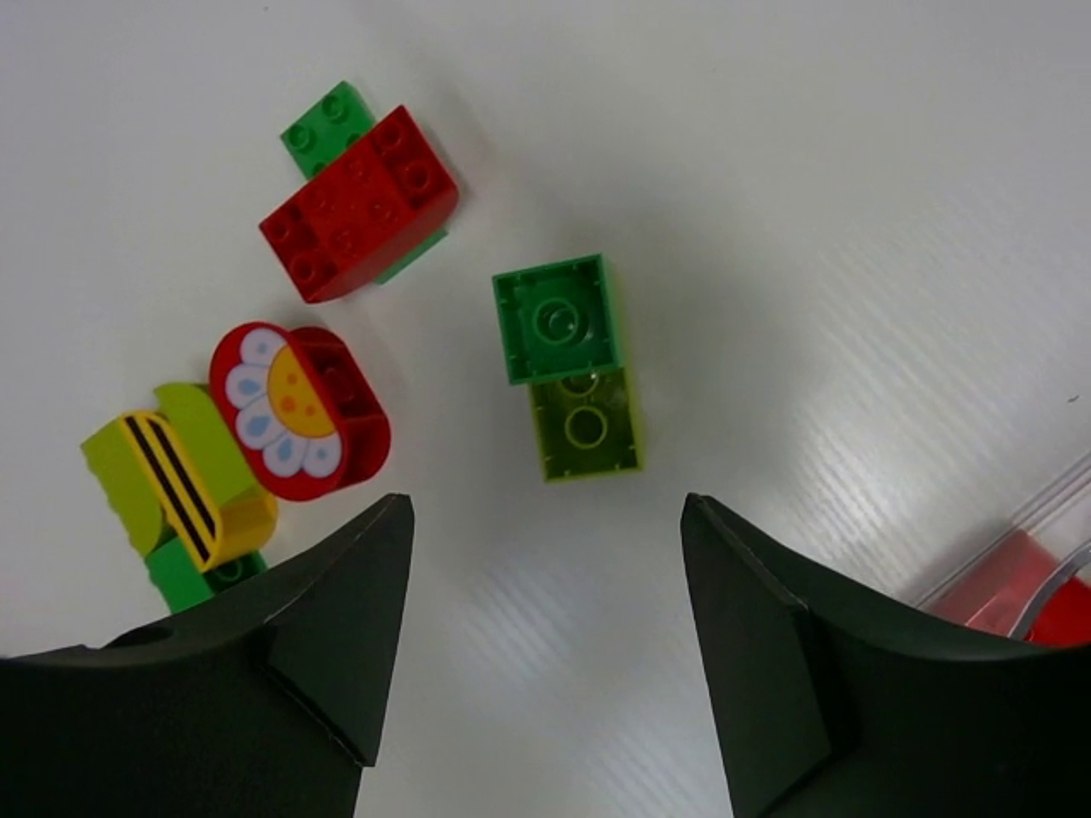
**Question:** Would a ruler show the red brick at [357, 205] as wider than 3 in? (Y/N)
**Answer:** N

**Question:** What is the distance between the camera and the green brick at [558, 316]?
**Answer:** 7.5 in

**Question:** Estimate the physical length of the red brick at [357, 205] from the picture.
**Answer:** 2.4 in

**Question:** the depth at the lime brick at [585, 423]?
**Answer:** 8.2 in

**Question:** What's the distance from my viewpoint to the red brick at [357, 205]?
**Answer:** 8.3 in

